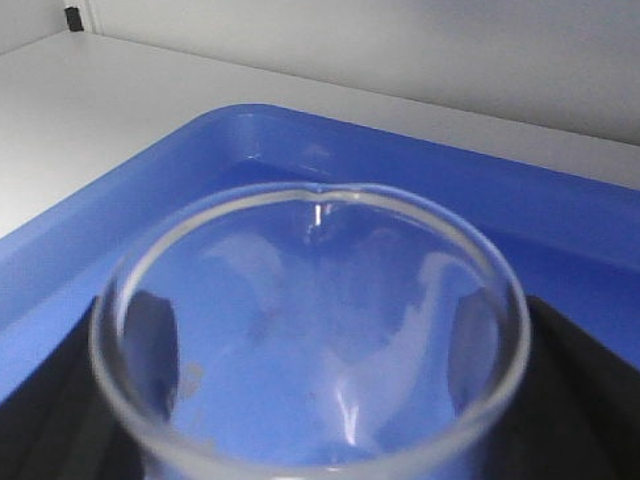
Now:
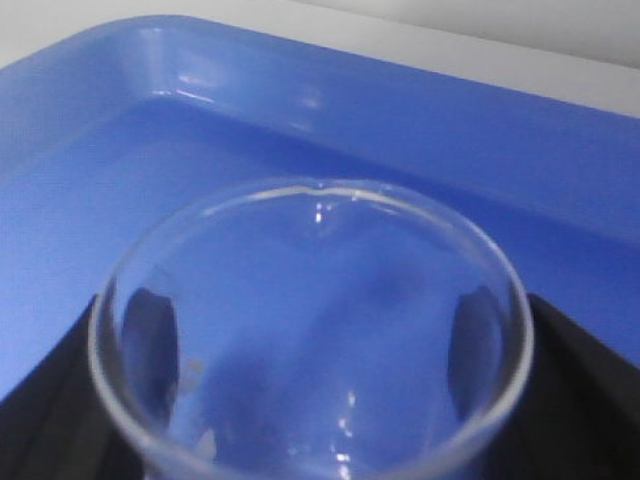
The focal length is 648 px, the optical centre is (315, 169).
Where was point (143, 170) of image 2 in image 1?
hidden
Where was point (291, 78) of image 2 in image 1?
[344, 147]
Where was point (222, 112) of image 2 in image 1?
[295, 171]
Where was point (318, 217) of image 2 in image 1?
moved
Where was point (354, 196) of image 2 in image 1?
moved
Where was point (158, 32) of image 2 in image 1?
[250, 116]
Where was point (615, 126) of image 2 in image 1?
[559, 179]
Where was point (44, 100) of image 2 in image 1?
[179, 166]
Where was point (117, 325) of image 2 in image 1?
on the gripper
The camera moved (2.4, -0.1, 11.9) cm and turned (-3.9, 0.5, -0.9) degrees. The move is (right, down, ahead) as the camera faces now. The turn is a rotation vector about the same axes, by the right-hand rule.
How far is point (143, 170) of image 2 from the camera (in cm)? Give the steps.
Match in image 1: hidden, so can't triangulate
Estimated depth ≈ 24.6 cm
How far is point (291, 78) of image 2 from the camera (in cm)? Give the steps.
Match in image 1: (344, 147)
Lens distortion: small
Corrected for the turn = (344, 147) rotated by (3.9, -0.5, 0.9) degrees = (339, 103)
Parallax in x = 339 − 291 = 48 px
Pixels from centre = 339 − 315 = 24 px
Depth = (focal length × move right − pixels from centre × move ahead) ÷ parallax = (648 × 2.4 − 24 × 11.9) ÷ 48 = (1555.2 − 285.6) ÷ 48 = 1269.6 ÷ 48 = 26.4 cm
